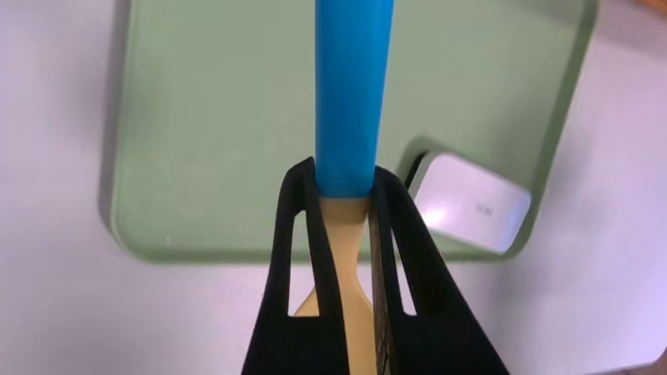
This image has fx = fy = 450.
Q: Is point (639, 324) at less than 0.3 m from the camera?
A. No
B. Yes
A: A.
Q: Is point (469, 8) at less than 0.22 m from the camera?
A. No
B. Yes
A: A.
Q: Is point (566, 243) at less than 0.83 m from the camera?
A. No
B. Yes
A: B.
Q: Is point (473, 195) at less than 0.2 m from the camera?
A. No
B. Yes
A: A.
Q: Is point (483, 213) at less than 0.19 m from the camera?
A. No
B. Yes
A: A.
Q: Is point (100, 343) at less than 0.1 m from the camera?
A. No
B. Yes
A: A.
